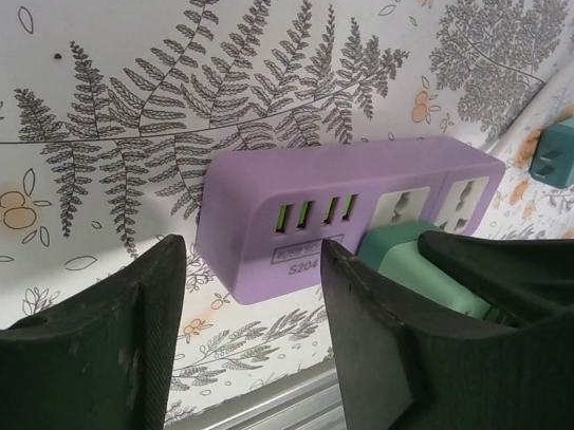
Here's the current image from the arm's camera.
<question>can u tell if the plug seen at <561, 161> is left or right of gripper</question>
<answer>Should be right.</answer>
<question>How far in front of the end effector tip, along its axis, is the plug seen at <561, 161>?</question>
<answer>I'd say 12.2 centimetres.</answer>
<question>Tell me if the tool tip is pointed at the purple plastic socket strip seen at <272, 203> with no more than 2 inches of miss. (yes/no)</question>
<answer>yes</answer>
